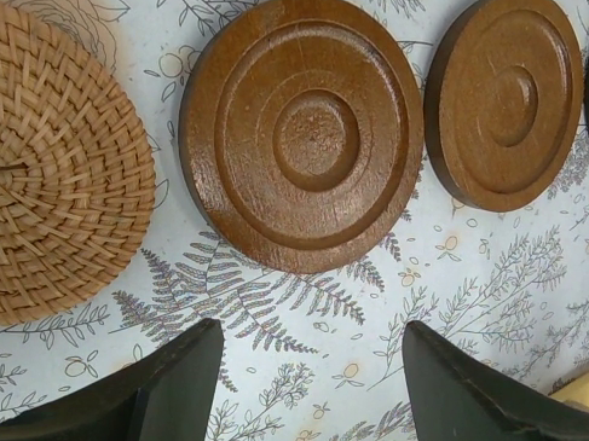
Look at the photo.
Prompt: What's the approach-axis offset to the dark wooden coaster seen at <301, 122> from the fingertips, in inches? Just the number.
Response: 3

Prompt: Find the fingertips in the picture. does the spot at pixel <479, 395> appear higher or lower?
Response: Lower.

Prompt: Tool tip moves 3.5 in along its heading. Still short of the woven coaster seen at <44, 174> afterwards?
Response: No.

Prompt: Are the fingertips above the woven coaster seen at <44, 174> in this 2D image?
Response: No.

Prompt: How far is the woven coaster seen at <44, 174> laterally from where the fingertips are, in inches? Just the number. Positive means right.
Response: -3

